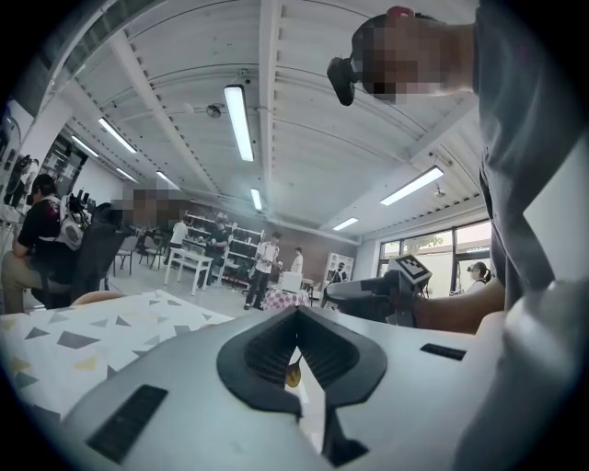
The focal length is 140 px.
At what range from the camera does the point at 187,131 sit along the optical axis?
5.984 ft

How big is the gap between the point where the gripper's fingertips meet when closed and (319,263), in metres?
5.03

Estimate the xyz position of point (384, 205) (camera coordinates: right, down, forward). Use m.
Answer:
(2.205, -0.740, 2.978)

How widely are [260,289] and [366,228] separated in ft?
13.30

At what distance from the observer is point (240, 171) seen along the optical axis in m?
3.03

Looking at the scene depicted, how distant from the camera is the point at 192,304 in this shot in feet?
1.98

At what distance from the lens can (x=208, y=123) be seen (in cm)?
169.8

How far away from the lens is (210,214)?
433.9cm

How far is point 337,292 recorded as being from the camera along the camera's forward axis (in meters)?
0.22

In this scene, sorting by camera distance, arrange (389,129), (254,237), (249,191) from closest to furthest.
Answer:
(389,129) < (249,191) < (254,237)

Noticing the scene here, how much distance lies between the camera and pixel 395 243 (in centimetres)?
407.8

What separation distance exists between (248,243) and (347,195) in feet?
10.97

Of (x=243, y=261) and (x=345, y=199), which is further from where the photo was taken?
(x=243, y=261)

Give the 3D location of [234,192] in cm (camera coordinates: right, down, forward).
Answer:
(-197.6, -143.1, 424.8)

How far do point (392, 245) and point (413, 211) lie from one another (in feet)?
5.77

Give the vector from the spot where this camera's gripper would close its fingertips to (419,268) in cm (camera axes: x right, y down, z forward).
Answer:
(21.8, 0.5, 8.5)

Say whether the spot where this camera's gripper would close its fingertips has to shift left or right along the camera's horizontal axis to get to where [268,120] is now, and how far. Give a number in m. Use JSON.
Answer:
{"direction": "left", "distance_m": 0.332}

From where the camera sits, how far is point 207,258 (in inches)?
109.14

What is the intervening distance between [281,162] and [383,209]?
273.7cm

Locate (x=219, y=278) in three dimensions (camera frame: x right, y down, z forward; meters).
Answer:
(-2.408, 1.379, 4.046)

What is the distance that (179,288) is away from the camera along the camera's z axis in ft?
7.76

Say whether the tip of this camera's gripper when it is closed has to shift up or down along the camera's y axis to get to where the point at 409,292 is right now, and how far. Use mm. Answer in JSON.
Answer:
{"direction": "down", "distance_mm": 33}

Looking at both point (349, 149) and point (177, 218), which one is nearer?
point (349, 149)

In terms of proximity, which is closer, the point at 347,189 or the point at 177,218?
the point at 347,189

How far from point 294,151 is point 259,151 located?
652 mm

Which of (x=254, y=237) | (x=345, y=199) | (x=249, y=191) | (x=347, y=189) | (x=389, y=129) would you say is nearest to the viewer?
(x=389, y=129)

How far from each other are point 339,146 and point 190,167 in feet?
11.36
